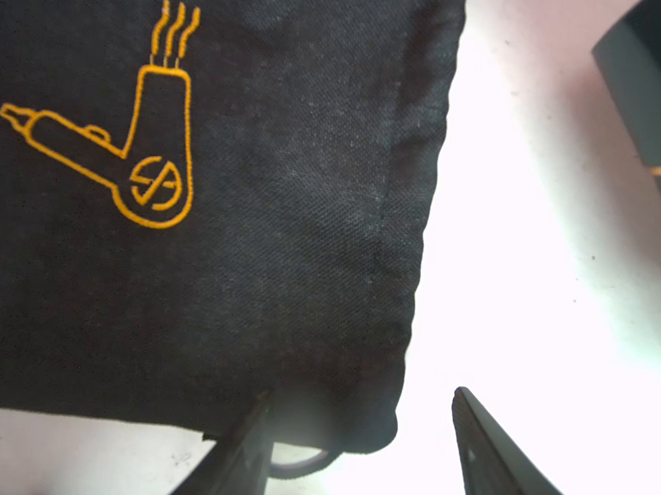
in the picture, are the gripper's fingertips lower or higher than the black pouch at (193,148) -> lower
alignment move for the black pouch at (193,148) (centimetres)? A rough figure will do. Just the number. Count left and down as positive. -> (6, -7)
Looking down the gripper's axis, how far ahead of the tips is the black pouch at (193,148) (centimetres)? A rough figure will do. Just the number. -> 5
